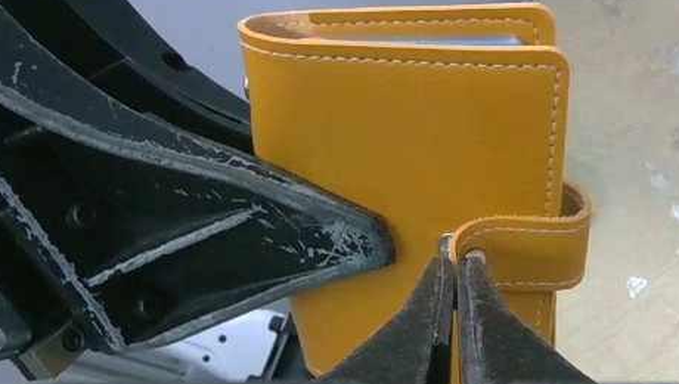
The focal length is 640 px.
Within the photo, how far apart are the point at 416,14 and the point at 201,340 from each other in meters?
0.41

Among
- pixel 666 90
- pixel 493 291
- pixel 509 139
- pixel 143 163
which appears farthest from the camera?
pixel 666 90

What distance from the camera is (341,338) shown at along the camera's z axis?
0.18m

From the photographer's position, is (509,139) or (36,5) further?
(36,5)

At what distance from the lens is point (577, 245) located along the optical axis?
141 mm

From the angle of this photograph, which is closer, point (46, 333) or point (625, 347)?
point (46, 333)

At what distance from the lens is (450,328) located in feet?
0.35

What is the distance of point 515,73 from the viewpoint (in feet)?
0.43

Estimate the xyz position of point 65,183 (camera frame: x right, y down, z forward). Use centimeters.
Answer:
(-6.7, -0.2, 17.5)

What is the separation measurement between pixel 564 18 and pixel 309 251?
58.2 centimetres

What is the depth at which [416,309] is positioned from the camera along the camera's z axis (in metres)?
0.11

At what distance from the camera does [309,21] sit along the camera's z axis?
153 mm

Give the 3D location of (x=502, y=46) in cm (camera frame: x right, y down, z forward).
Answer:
(3.5, -3.1, 13.4)

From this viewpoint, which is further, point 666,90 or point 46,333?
point 666,90

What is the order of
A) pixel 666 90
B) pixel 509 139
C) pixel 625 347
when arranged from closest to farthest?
pixel 509 139 < pixel 625 347 < pixel 666 90

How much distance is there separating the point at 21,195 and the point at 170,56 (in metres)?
0.05

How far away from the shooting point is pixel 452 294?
0.12m

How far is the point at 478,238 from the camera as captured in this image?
142mm

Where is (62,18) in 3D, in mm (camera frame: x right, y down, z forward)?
(-70, -45, 181)

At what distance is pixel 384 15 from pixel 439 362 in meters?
0.09

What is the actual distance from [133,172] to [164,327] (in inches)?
1.71

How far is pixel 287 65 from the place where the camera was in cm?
14.9

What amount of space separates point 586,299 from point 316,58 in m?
0.42
